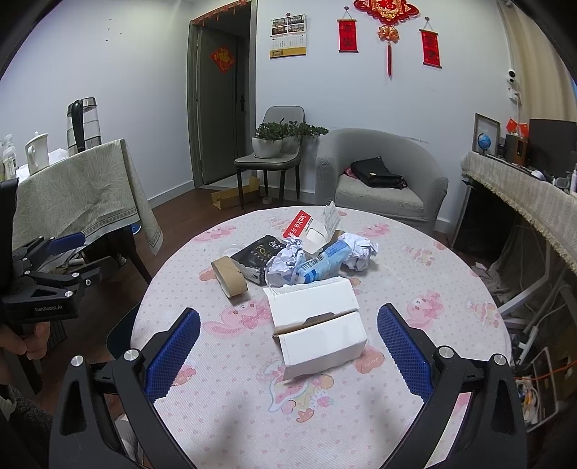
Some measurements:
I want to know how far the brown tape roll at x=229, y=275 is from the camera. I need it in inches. approx. 9.1 in
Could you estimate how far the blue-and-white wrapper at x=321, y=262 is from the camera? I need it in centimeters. approx. 21.5 cm
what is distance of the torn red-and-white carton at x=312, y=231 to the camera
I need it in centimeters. approx. 29.9 cm
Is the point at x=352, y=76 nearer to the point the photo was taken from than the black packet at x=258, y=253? no
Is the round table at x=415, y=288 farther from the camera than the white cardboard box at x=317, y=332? yes
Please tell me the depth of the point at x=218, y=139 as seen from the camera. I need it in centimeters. approx. 238.9 cm
